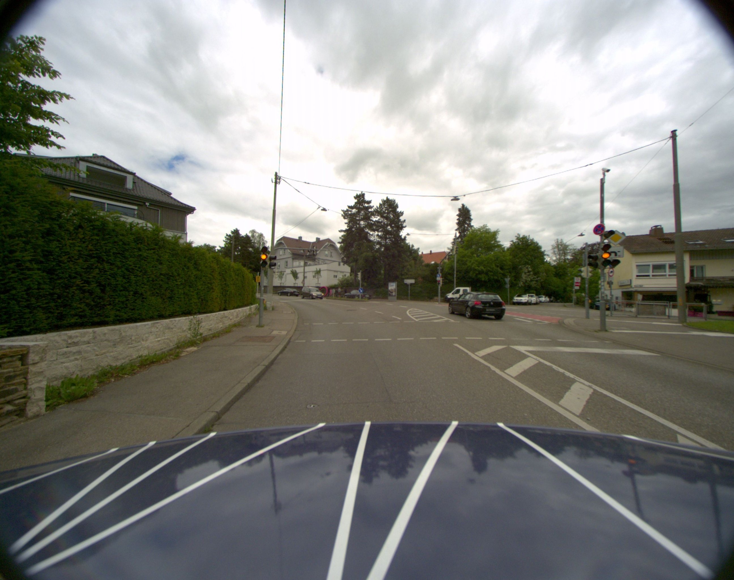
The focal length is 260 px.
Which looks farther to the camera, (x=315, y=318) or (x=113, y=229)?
(x=315, y=318)

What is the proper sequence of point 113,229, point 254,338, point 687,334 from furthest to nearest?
point 687,334, point 254,338, point 113,229

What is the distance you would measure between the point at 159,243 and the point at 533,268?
47.0 m

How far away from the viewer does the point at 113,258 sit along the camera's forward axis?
5183 millimetres

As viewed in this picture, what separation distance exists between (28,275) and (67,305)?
0.65 m

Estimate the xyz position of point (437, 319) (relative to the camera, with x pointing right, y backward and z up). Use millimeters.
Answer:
(3781, -14177, -1453)

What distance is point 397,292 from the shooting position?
3472 centimetres

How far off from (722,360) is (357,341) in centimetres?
916

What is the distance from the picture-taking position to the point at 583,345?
7913 millimetres

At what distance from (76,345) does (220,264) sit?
6979mm

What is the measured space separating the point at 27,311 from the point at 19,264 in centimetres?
67

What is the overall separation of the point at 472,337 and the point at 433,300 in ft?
97.2

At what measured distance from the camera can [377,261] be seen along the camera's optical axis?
4130 cm

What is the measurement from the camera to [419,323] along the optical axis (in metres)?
12.3

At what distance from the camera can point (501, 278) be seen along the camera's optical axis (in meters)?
36.4

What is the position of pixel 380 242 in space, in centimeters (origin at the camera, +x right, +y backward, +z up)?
(176, -3811, 740)

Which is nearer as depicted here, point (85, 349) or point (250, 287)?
point (85, 349)

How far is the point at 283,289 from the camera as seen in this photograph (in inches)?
2222

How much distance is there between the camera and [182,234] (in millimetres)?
27717

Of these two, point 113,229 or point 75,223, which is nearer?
point 75,223

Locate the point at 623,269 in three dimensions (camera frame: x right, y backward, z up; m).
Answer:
(32.70, -33.02, 3.03)

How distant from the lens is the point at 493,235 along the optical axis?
3679cm

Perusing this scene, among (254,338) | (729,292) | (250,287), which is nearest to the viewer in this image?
(254,338)
